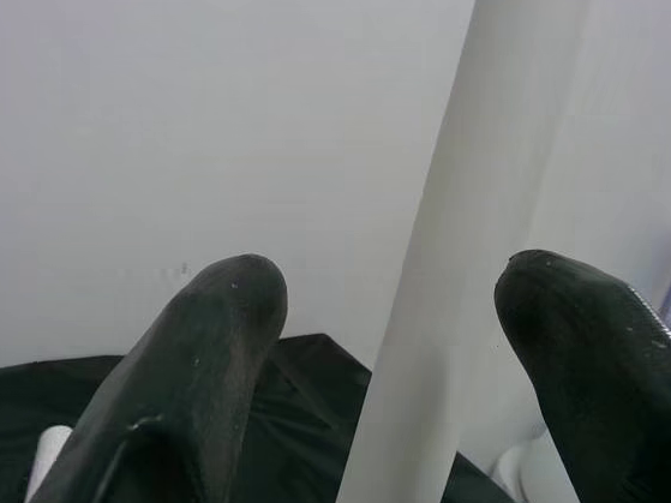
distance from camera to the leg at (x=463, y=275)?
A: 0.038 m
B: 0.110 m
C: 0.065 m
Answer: B
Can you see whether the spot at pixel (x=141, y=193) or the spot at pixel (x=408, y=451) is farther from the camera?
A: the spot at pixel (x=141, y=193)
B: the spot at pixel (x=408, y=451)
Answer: A
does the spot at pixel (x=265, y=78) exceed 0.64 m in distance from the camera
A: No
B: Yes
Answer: A
